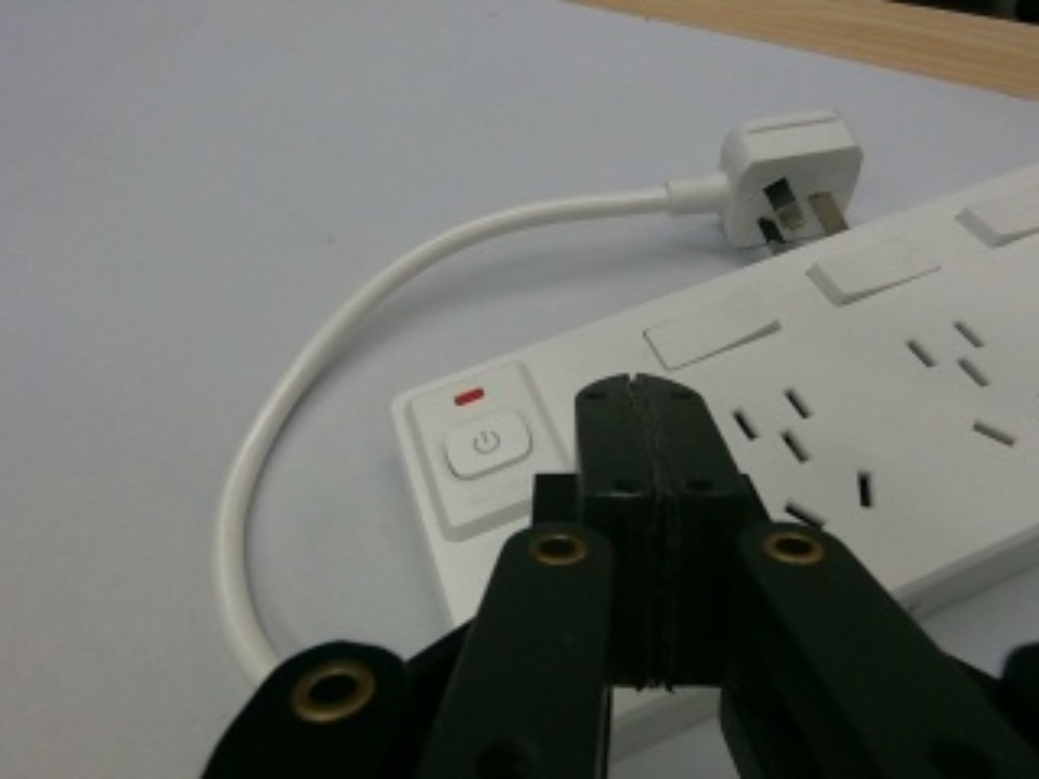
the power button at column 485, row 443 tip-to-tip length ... 0.017 m
